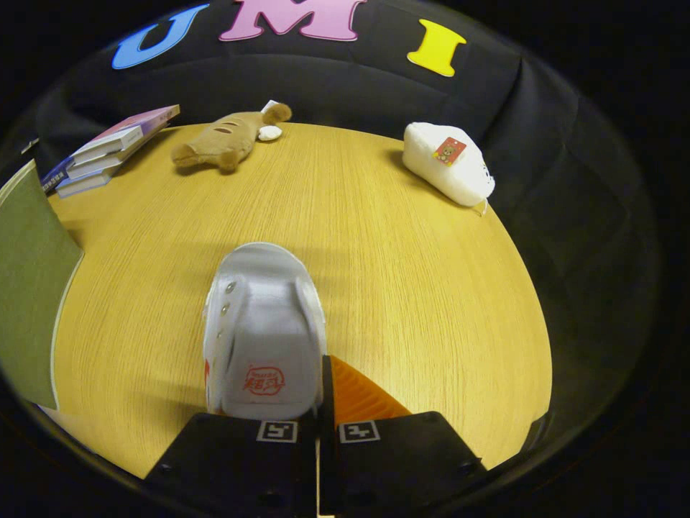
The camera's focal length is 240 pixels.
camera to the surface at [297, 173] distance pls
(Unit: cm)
34.0

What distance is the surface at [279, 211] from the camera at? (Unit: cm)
27.8

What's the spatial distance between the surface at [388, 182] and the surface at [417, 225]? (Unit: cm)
11.6

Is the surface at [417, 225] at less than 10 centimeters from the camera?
No.

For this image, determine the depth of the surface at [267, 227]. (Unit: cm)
25.6

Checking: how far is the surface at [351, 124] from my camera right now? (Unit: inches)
22.6

